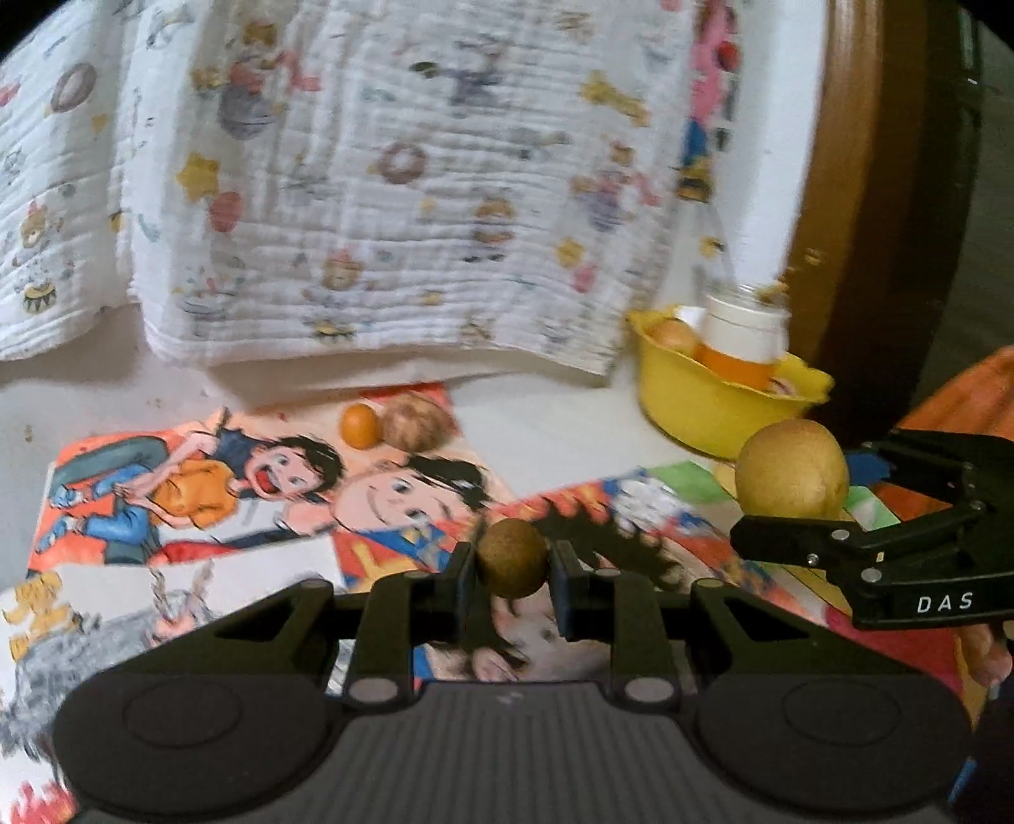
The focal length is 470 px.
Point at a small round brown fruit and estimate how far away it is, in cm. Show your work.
Location: (512, 556)
Edge pixels: (504, 519), (525, 596)
Span in pixels = √((525 − 504)² + (596 − 519)²) = 80 px
Real span ≈ 2.8 cm
Distance = focal length × real span ÷ span in pixels = 470 × 2.8 ÷ 80 = 16.4 cm
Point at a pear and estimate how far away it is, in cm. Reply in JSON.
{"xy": [793, 468], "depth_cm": 16.4}
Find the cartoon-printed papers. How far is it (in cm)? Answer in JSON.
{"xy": [210, 501], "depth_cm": 28.5}
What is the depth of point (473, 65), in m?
0.265
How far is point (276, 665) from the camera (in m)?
0.061
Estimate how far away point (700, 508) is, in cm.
36.9
